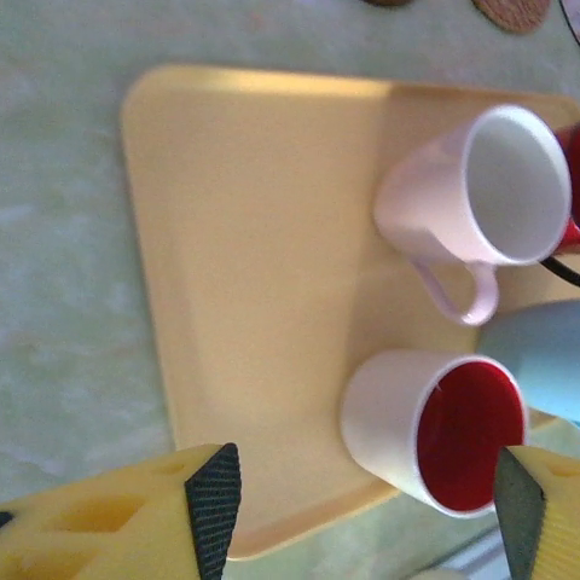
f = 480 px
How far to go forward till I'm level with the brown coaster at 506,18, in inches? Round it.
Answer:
15 in
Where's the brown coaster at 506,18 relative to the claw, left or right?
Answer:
right
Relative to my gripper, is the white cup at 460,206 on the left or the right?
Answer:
right
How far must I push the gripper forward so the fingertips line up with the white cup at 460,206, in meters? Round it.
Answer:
0.15 m
